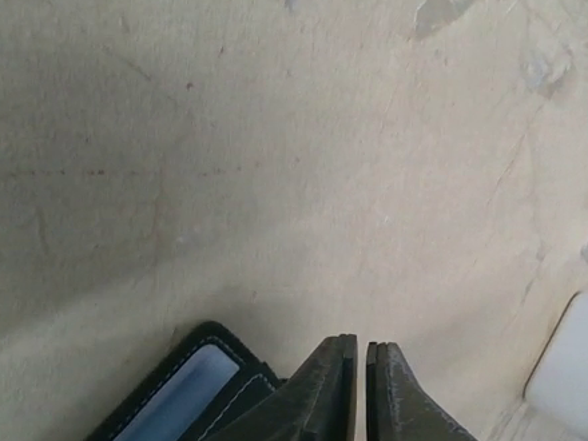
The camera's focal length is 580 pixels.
Comparing pixel (293, 247) and pixel (525, 87), the more distant object is pixel (525, 87).
Comparing pixel (579, 144) and pixel (271, 277), the more distant object is pixel (579, 144).
Comparing pixel (488, 34) and pixel (86, 23), the more distant object is pixel (488, 34).
Relative to the camera, pixel (497, 309) sits at a depth of 30.4 centimeters.
Measured in 3D, the distance from pixel (271, 277) to pixel (579, 144) is 20.9 centimeters.
